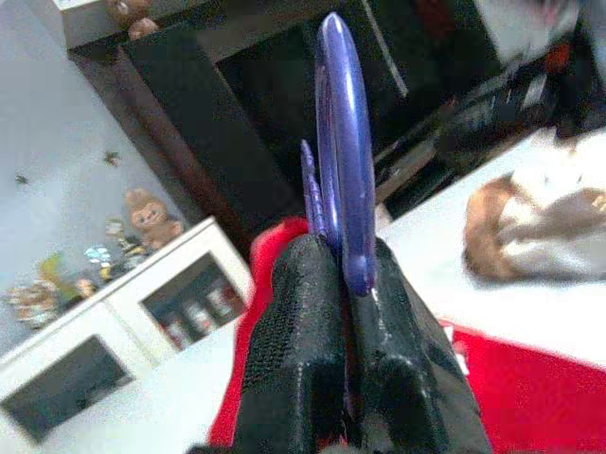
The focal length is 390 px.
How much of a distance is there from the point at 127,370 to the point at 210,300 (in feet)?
0.93

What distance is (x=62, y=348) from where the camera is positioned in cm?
94.4

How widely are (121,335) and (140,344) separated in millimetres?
56

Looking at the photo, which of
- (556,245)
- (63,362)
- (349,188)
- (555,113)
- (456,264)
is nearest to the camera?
(349,188)

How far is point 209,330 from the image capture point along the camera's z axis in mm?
1147

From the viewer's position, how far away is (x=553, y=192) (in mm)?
359

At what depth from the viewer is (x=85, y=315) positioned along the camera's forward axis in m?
0.98

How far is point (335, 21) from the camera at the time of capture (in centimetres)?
7.3

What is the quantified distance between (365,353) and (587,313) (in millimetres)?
322

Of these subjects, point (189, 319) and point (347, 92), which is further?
point (189, 319)

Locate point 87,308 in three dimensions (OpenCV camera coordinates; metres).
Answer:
(-0.560, 0.208, 0.981)

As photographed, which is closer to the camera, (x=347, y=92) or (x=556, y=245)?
(x=347, y=92)

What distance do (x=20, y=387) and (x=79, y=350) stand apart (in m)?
0.13

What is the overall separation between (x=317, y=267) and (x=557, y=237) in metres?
0.36

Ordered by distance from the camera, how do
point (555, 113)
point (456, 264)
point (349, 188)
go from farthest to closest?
point (456, 264), point (555, 113), point (349, 188)

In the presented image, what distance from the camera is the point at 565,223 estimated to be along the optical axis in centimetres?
34.9

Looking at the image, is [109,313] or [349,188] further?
[109,313]

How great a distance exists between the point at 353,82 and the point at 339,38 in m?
0.01

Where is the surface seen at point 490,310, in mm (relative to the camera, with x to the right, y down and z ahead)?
(175, 80, 369)

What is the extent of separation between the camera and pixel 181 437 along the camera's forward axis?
0.49m

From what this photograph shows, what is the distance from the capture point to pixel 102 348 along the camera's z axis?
0.99 meters

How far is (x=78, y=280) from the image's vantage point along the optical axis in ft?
4.00

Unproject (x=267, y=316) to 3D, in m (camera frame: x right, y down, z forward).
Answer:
(-0.007, 0.016, 0.068)
